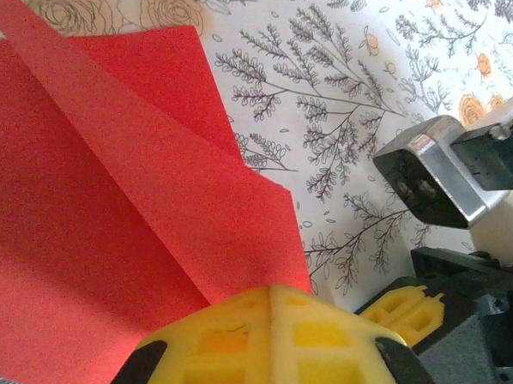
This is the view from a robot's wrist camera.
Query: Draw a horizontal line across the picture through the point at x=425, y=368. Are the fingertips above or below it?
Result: Above
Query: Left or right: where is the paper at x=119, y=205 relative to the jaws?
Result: Left
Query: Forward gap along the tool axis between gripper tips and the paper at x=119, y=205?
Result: 33 mm
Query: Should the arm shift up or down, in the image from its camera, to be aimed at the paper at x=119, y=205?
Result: Up
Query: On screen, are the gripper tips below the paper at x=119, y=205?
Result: Yes
